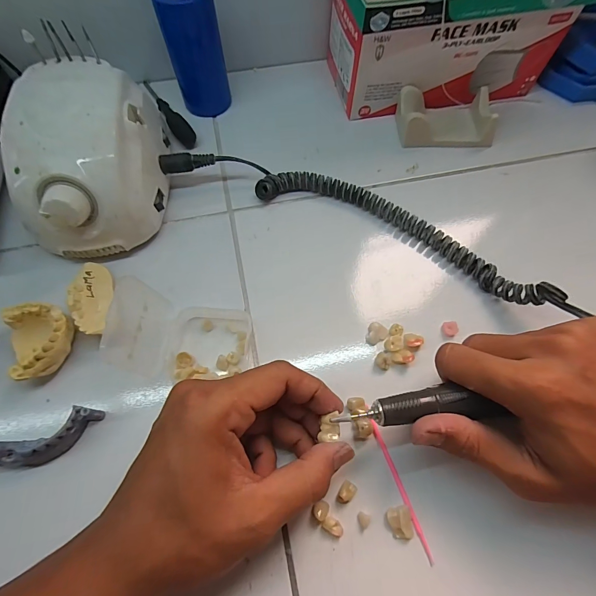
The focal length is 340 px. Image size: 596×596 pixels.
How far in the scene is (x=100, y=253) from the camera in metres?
0.278

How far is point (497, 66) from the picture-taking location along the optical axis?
0.326m

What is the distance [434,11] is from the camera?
26.4 cm

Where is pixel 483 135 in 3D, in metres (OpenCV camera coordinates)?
(0.177, -0.155, 0.329)

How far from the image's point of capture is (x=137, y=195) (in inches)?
10.47

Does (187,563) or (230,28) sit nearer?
(187,563)

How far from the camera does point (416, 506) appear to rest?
0.721ft

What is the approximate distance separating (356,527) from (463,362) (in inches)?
4.83

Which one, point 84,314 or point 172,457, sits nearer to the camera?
point 172,457

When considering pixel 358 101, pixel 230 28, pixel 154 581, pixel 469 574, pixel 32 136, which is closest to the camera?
pixel 154 581

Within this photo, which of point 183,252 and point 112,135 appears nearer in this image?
point 112,135

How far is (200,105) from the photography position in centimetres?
35.5

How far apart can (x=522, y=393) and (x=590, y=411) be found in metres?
0.030

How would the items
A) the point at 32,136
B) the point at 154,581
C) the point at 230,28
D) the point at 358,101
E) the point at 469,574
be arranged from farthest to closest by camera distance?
the point at 230,28 > the point at 358,101 > the point at 32,136 > the point at 469,574 > the point at 154,581

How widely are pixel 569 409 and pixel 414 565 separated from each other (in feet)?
0.425

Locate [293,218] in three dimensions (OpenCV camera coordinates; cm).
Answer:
(-0.4, -7.2, 31.3)

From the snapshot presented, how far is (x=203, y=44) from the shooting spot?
12.11 inches

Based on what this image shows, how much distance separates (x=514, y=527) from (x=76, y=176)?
1.219 feet

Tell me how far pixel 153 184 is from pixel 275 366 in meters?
0.189

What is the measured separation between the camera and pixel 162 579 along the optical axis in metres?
0.157

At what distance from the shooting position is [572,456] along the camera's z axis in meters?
0.171

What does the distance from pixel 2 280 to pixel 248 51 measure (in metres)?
0.403

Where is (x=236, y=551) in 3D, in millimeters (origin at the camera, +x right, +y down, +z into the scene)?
(-30, 122, 165)
